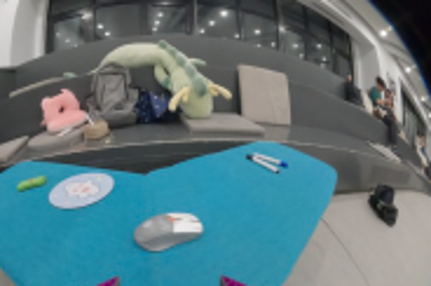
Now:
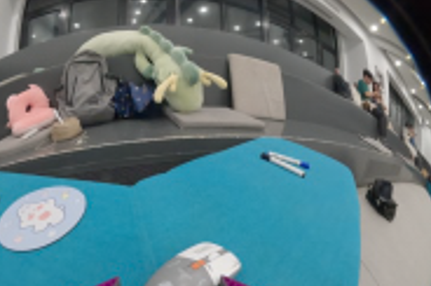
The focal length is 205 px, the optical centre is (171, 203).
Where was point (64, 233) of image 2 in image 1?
[99, 199]
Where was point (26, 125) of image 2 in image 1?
[60, 124]
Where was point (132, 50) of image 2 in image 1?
[151, 63]
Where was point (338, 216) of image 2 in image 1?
[296, 201]
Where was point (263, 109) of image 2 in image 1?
[269, 115]
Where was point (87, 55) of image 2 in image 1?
[113, 66]
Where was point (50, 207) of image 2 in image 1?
[89, 185]
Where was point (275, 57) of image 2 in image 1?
[284, 66]
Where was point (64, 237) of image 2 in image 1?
[99, 202]
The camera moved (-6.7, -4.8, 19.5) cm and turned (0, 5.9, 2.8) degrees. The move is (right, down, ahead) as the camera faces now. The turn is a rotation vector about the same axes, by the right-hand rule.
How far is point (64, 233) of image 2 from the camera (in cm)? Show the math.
Same point in image 1: (99, 199)
Lens distortion: too large to triangulate
Estimated depth ≈ 29.1 cm
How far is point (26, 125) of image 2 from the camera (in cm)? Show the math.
Same point in image 1: (60, 124)
Lens distortion: too large to triangulate
Estimated depth ≈ 81.1 cm
